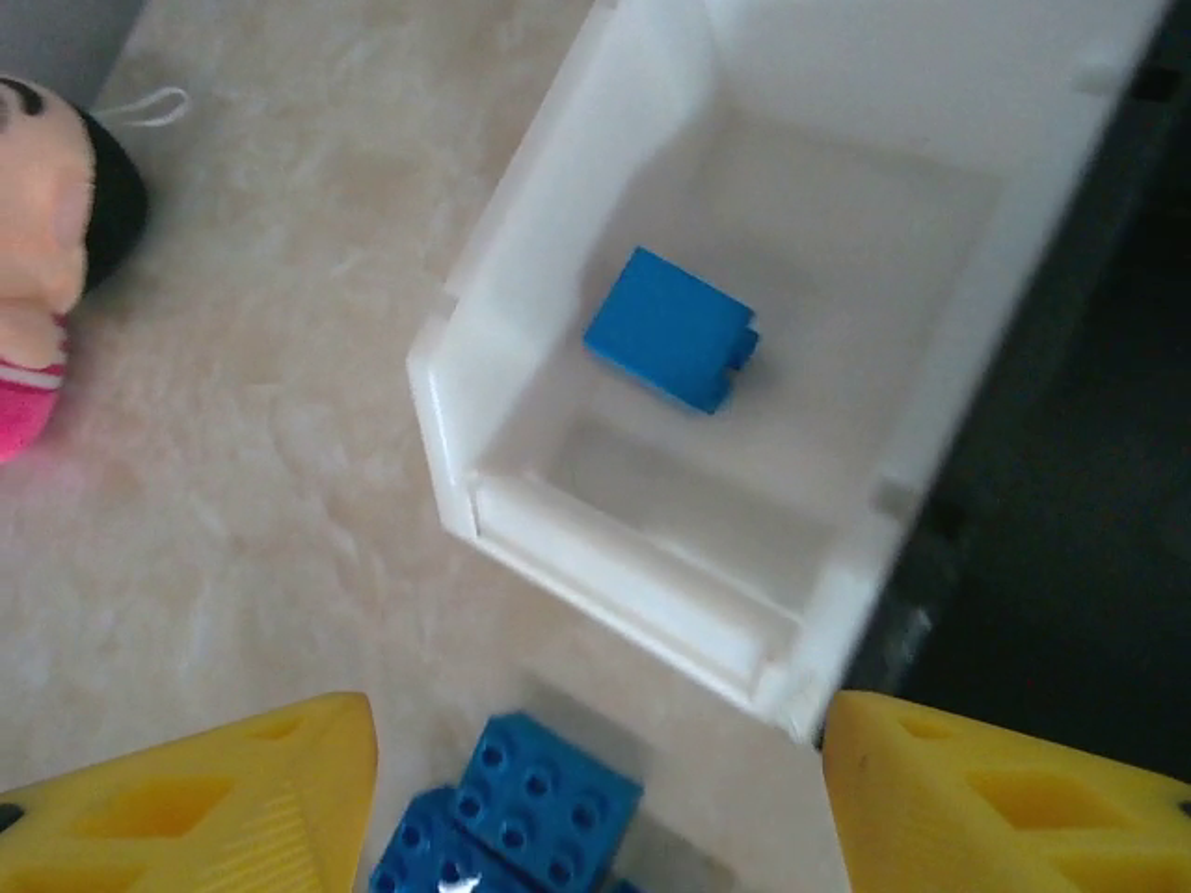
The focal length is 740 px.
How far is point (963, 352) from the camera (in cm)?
13.5
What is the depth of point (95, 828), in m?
0.063
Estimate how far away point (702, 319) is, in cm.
20.5
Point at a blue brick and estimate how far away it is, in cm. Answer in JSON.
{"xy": [672, 330], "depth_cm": 20.7}
